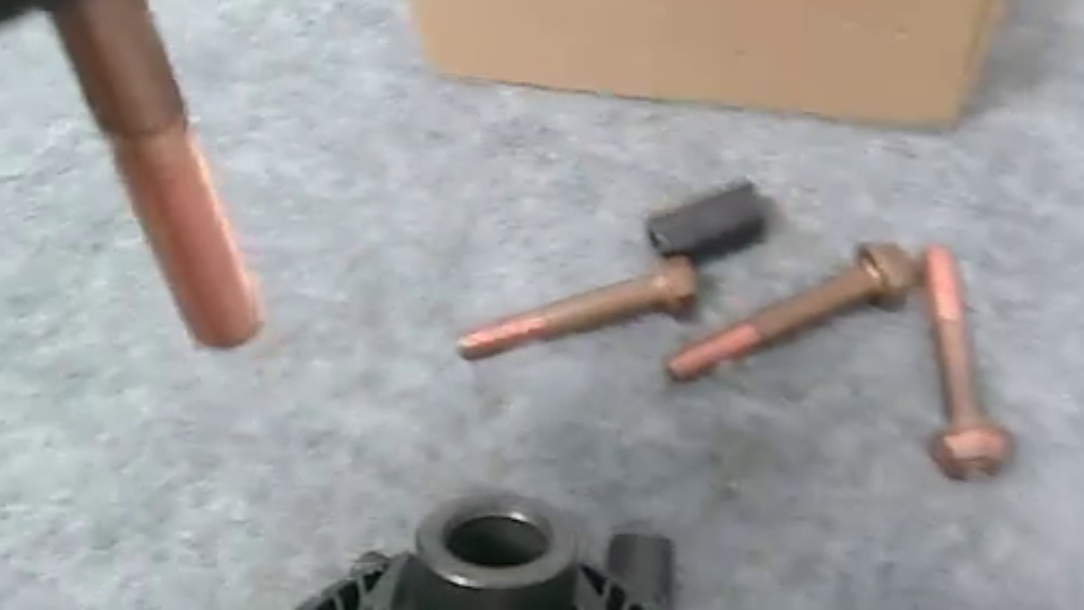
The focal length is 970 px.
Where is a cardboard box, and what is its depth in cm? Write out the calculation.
Location: (860, 16)
Endpoints: (414, 16), (996, 16)
Span in the image = 996 − 414 = 582 px
True span ≈ 18.4 cm
Depth = focal length × true span / span in the image = 970 × 18.4 / 582 = 30.7 cm
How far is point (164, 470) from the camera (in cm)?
30.1
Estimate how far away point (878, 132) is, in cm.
32.1
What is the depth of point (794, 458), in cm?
27.2
